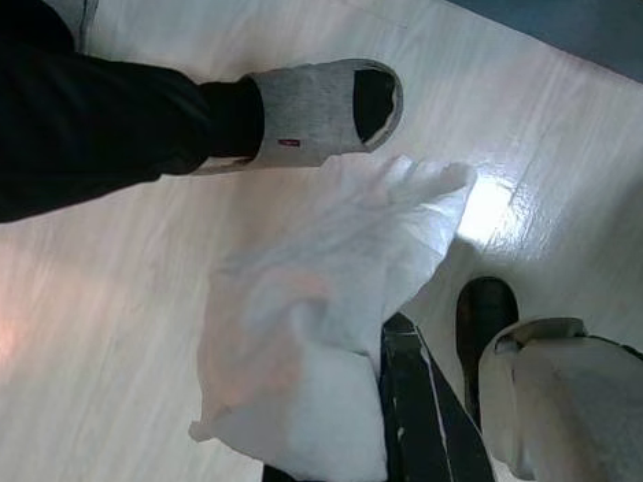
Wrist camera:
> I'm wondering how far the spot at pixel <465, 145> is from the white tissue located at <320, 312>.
A string stretched from the white tissue located at <320, 312> to the spot at pixel <465, 145> would measure 22.7 inches.
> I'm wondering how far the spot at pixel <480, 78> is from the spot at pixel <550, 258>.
A string stretched from the spot at pixel <550, 258> to the spot at pixel <480, 78> would measure 8.4 inches.
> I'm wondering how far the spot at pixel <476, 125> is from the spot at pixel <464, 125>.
A string stretched from the spot at pixel <464, 125> to the spot at pixel <476, 125> would measure 0.5 inches.
